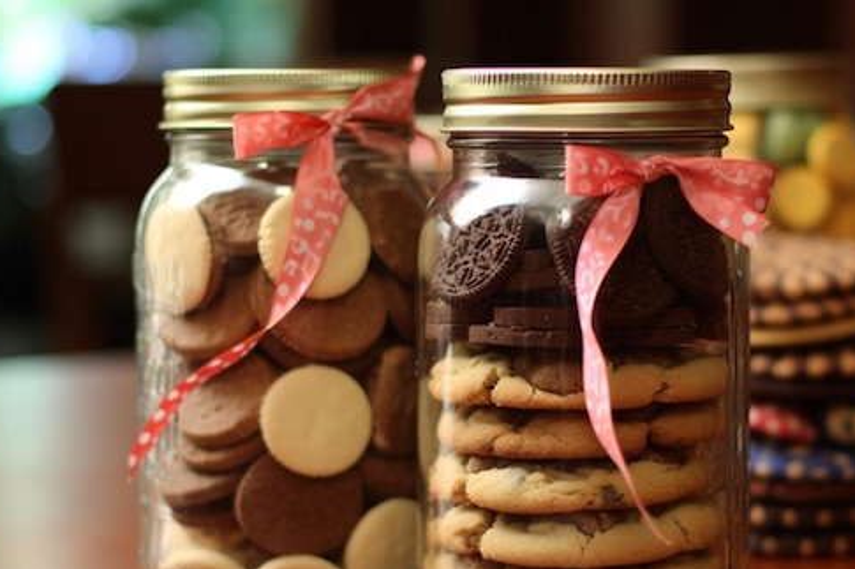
distance from camera to the surface at 480,347: 73.1 centimetres.
camera range to the pink polka dot ribbon at 305,208: 77.4 centimetres.
the jar of cookies at 587,379 range from camera: 70.3 centimetres.
the screw-top jar lid at 584,99 range from camera: 71.1 centimetres.
the surface at 669,566 distance to camera: 72.8 centimetres.
the jar of cookies at 587,379 ↔ the screw-top jar lid at 584,99 distance: 8.2 centimetres.
